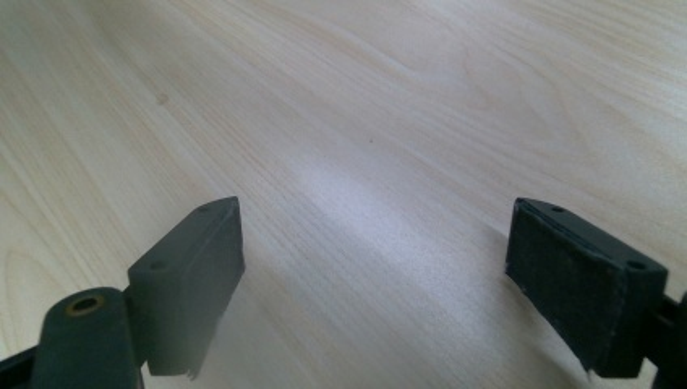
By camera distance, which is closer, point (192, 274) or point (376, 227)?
point (192, 274)

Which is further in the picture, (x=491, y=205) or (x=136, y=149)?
(x=136, y=149)

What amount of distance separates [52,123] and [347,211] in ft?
0.48

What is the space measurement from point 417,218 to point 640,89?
0.10m

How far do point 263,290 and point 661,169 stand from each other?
134 millimetres

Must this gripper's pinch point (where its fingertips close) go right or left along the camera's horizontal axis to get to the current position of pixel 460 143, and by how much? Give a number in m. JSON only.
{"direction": "right", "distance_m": 0.034}

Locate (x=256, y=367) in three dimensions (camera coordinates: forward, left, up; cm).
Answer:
(10.4, 2.6, -5.1)

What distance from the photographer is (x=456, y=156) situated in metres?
0.12

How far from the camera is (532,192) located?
0.12 metres

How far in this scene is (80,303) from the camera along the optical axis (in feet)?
0.20

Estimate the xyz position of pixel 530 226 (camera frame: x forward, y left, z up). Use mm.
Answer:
(81, -43, -7)

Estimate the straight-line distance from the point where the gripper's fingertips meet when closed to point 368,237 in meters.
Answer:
0.009

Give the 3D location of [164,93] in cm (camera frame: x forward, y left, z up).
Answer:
(16.0, 8.1, 4.6)

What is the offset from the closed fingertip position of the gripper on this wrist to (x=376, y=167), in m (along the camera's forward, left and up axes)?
(0.015, -0.003, 0.016)

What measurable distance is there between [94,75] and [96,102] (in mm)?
20

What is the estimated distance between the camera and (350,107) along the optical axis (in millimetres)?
141

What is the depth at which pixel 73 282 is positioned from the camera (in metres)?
0.12

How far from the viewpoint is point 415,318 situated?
4.08 inches

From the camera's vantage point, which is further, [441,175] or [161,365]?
[441,175]

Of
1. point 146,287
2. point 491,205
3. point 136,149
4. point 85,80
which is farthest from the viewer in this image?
point 85,80

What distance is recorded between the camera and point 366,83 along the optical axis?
145mm

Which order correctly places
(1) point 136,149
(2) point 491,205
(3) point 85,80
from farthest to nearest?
(3) point 85,80
(1) point 136,149
(2) point 491,205

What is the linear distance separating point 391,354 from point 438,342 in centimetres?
1.4

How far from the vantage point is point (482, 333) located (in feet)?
0.33

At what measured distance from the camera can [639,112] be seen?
12.2 cm

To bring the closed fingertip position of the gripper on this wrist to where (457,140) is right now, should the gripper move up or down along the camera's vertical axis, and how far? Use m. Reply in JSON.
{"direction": "up", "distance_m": 0.026}

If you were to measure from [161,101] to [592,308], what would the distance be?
170 millimetres
